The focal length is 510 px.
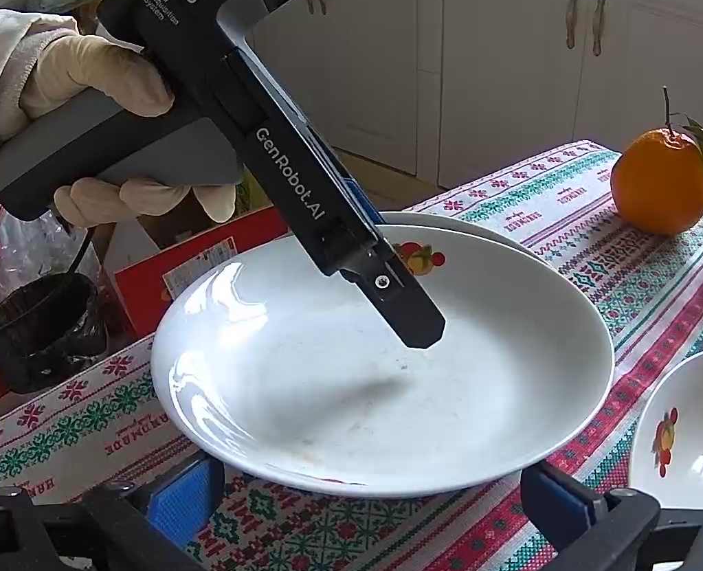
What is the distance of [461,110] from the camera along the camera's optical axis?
4.047 ft

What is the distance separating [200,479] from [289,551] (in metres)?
0.082

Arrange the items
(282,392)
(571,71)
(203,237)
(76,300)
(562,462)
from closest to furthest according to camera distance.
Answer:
1. (282,392)
2. (562,462)
3. (203,237)
4. (76,300)
5. (571,71)

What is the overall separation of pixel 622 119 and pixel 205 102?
1013mm

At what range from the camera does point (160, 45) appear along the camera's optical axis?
16.2 cm

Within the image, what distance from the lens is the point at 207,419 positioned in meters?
0.147

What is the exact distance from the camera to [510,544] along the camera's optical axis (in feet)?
0.559

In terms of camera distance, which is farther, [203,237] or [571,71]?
[571,71]

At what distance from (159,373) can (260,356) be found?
4.7 cm

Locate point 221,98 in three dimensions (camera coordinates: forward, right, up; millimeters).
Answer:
(159, -43, 63)

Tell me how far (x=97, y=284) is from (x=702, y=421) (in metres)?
1.044

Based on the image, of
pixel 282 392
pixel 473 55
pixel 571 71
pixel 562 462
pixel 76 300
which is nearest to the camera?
pixel 282 392

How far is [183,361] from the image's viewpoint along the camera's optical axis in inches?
6.45

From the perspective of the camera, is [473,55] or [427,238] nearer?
[427,238]

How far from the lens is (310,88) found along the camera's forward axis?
5.355 feet

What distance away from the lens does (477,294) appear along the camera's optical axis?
0.670 feet

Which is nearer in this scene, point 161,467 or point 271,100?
point 271,100

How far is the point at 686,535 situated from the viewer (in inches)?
2.77

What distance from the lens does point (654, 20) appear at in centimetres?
76.0

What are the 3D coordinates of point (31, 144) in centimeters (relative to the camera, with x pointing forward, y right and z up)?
(19.5, -14.5, 6.8)

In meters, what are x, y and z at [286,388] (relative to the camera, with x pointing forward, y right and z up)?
(0.177, -0.023, -0.036)

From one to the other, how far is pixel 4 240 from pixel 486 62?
3.832 feet

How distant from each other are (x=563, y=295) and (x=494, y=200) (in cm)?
21.0
